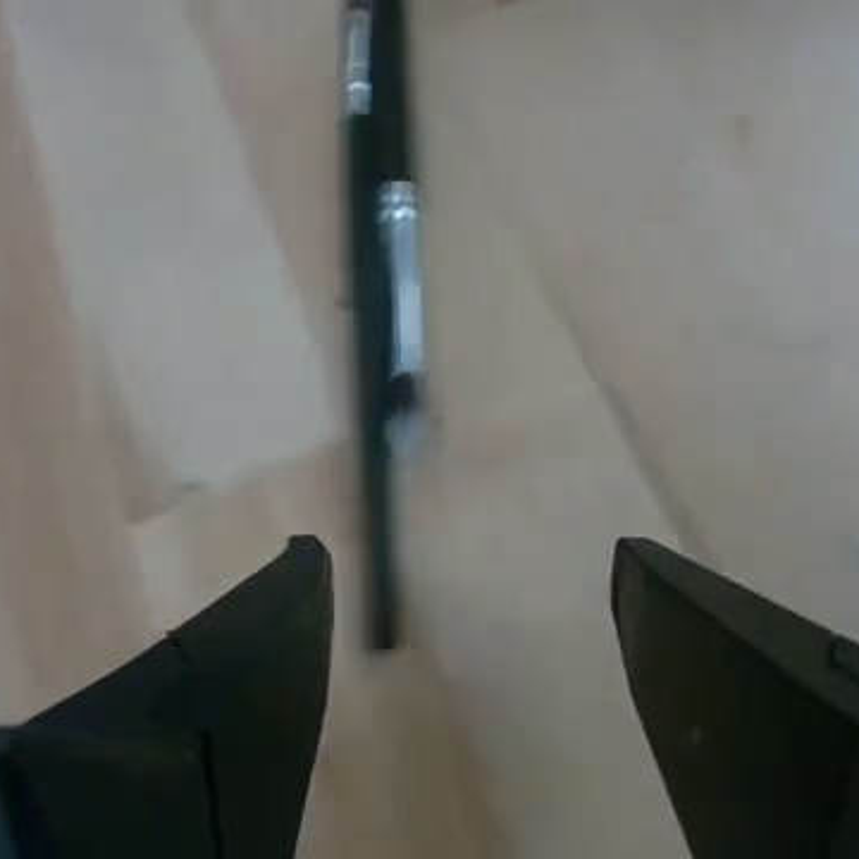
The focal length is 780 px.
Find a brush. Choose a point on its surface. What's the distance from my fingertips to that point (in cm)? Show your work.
Where the fingertips would meet: pixel (487, 571), depth ≈ 11.0 cm
Brush: pixel (378, 359), depth ≈ 14.2 cm
Ahead = object depth - fingertip depth = 14.2 - 11.0 = 3.2 cm
Right of the fingertips ≈ -1.7 cm
Down from the fingertips ≈ -3.3 cm
Distance = √(ahead² + right² + down²) = √(3.2² + (-1.7)² + (-3.3)²) = 4.9 cm
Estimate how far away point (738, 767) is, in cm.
7.4
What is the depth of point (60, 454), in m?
0.146
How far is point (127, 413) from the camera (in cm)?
14.7
